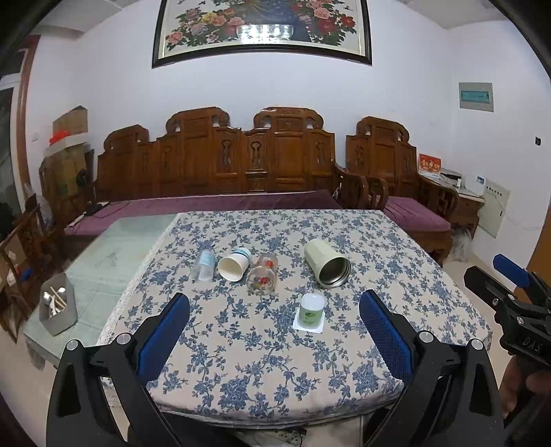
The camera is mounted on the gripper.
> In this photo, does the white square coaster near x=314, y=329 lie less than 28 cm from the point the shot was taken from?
no
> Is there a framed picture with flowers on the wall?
Yes, a large framed picture with flowers hangs high on the wall.
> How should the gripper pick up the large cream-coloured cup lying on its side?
Grip its sides gently to avoid crushing it.
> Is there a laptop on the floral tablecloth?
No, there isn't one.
